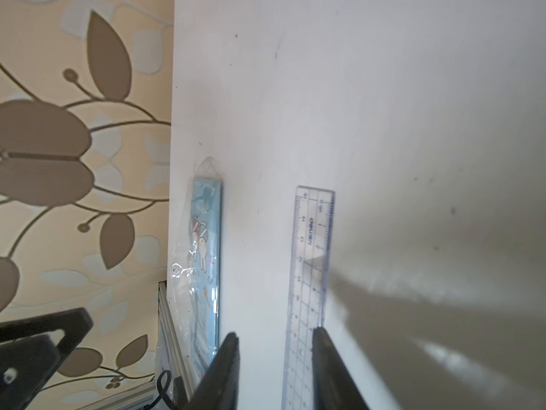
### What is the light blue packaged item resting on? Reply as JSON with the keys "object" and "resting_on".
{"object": "light blue packaged item", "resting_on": "white surface"}

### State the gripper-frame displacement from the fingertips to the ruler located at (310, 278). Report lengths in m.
0.019 right, then 0.005 up, then 0.031 forward

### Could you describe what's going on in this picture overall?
A white surface is seen from a gripper's camera, with its dark fingers poking in at the bottom edge. A clear straightedge with markings and a light blue item in clear plastic packaging lie on the surface. Beside it is a beige backdrop patterned with brown and pale leaves, and a shadow falls across the lower right.

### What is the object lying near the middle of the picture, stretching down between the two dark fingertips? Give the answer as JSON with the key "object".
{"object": "clear ruler"}

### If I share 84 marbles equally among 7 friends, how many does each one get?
12 marbles each

